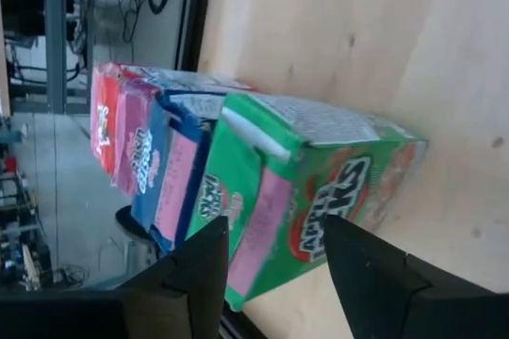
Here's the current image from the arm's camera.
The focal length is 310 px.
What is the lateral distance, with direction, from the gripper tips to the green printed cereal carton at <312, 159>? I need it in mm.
right 11 millimeters
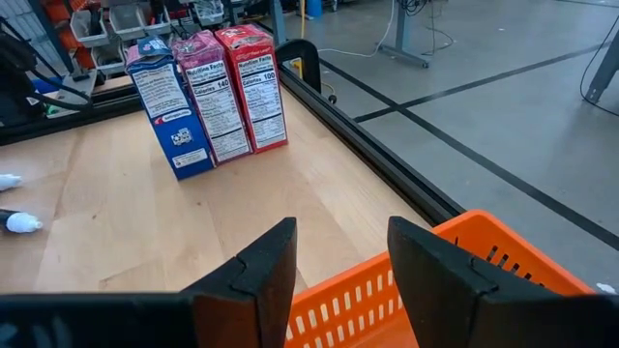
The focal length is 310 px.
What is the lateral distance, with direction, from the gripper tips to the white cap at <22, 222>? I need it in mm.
left 271 millimeters
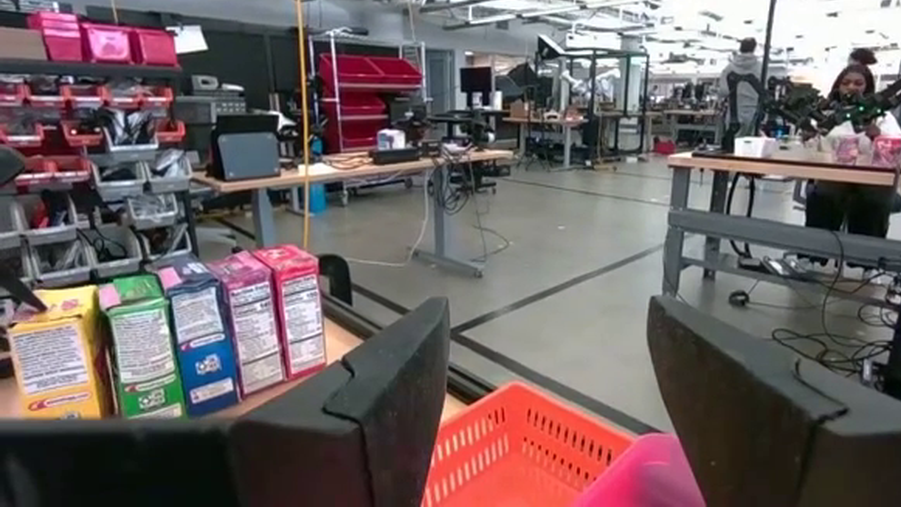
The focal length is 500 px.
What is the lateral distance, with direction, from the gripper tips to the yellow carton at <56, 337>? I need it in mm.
left 330 millimeters
